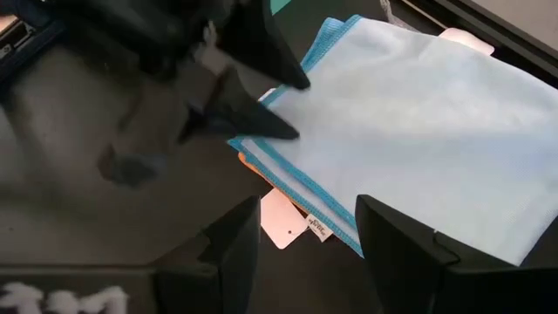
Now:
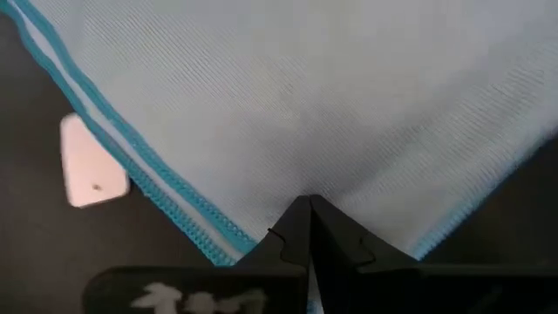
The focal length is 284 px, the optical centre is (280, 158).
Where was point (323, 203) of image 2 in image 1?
on the gripper
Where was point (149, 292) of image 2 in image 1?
on the gripper
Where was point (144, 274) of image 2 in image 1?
on the gripper
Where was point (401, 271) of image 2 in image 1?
on the gripper
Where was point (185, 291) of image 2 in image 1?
on the gripper
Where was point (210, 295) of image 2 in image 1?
on the gripper
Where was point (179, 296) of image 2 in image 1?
on the gripper
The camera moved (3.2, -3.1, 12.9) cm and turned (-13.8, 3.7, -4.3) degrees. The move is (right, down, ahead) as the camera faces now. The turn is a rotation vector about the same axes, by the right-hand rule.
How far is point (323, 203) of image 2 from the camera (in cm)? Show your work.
In image 1: it moves with the camera, so can't triangulate
Depth by eye ≈ 9.5 cm
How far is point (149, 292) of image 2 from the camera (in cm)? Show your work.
In image 1: it moves with the camera, so can't triangulate
Depth by eye ≈ 3.5 cm
